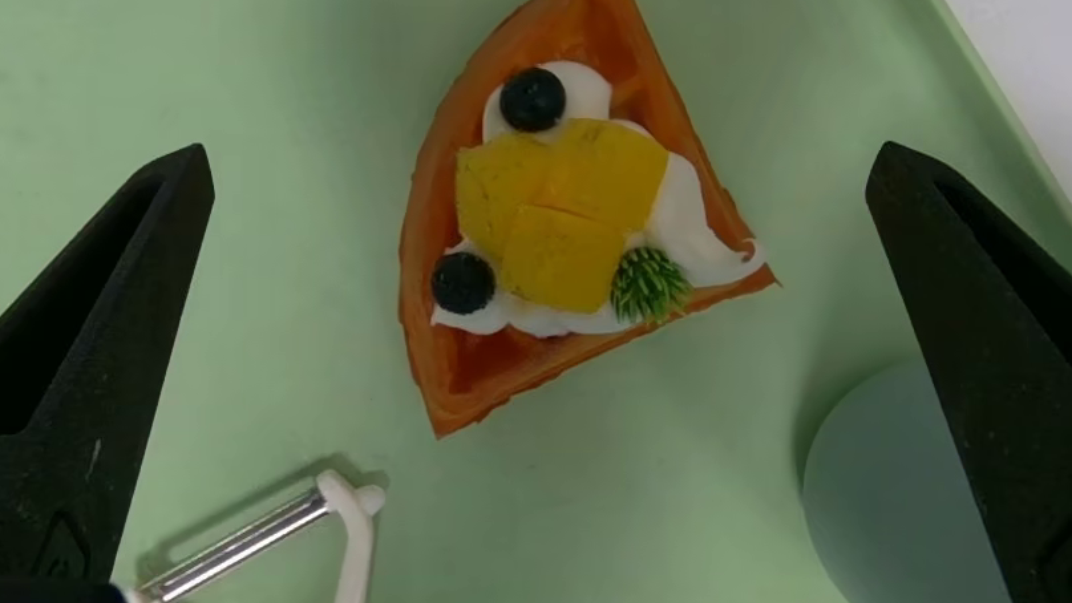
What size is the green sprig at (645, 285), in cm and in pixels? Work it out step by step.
Actual size: about 1.5 cm
Edges: (611, 285), (690, 285)
Apparent size = 690 - 611 = 79 px
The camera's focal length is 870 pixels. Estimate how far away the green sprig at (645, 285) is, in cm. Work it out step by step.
Distance = focal length * actual size / apparent size = 870 * 1.5 / 79 = 16.5 cm
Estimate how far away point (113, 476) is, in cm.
8.6
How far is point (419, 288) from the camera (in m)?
0.188
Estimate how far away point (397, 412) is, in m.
0.220
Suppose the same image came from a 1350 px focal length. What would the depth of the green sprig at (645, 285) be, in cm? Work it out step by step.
Distance = focal length * actual size / apparent size = 1350 * 1.5 / 79 = 25.6 cm
